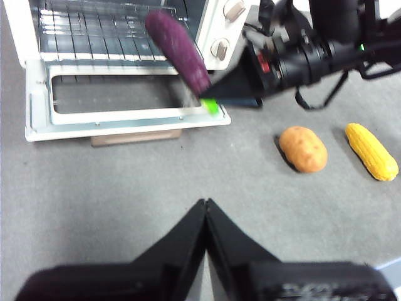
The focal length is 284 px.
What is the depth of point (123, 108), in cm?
48.5
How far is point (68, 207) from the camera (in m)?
0.358
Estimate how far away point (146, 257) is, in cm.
8.2
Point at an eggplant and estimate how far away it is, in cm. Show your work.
Pixel: (179, 50)
Edges: (167, 59), (192, 40)
Size in the image = √((192 − 167)² + (59 − 40)²) = 31 px
True size ≈ 4.2 cm
Distance from the camera = focal length × true size ÷ size in the image = 284 × 4.2 ÷ 31 = 38.5 cm
